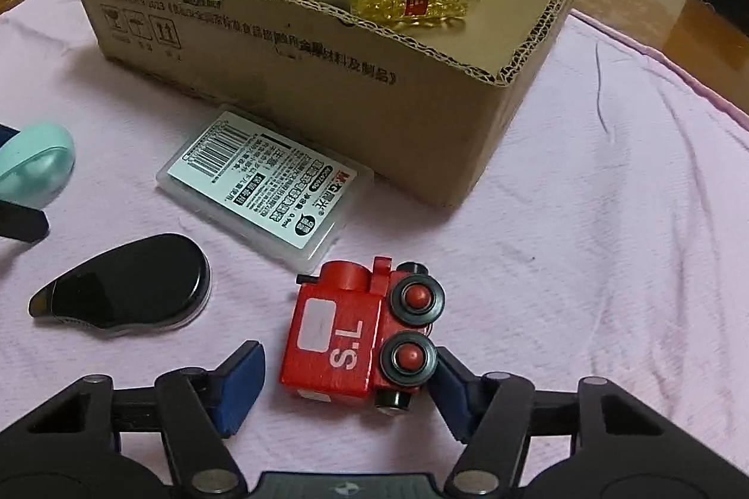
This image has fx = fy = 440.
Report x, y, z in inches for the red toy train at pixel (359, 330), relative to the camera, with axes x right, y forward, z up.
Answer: (0.2, 5.4, -1.0)
